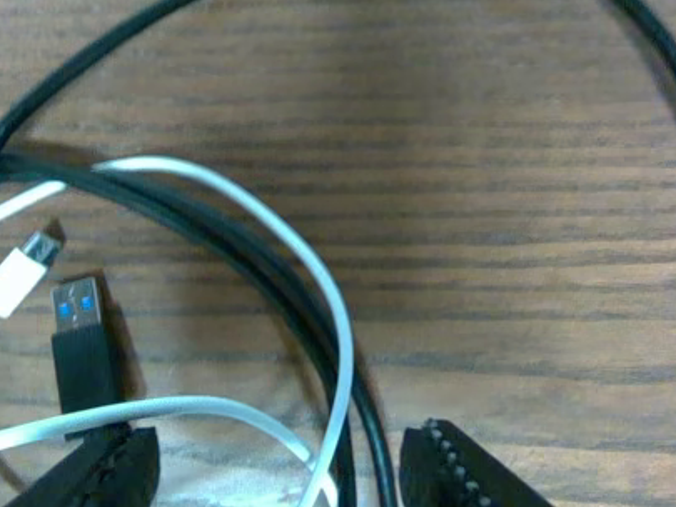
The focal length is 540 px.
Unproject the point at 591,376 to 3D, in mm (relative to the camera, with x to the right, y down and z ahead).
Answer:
(69, 34, 155)

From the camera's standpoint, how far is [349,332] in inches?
5.65

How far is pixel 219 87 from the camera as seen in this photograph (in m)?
0.149

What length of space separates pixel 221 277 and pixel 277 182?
3.0 cm

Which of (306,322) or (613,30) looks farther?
(613,30)

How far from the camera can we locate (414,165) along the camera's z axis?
154 millimetres

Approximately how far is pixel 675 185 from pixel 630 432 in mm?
70

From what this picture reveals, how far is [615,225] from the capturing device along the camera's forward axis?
159mm

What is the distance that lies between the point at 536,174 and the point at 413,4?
6.0cm

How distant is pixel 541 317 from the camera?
0.507 feet

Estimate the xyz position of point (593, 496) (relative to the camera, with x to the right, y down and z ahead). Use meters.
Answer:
(0.068, 0.066, 0.152)

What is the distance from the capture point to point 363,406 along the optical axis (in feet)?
0.472

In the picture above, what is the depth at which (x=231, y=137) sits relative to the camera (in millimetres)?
148

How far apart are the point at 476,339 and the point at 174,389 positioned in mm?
83

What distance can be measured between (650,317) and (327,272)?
3.57 inches

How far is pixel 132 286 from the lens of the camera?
142 mm

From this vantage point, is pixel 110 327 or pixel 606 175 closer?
pixel 110 327

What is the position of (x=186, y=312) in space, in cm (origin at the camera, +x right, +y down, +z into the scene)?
(-4.1, 1.6, 14.3)

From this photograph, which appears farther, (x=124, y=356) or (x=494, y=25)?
(x=494, y=25)

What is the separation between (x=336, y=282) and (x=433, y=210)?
1.31 inches

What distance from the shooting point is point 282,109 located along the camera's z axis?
15.1 centimetres
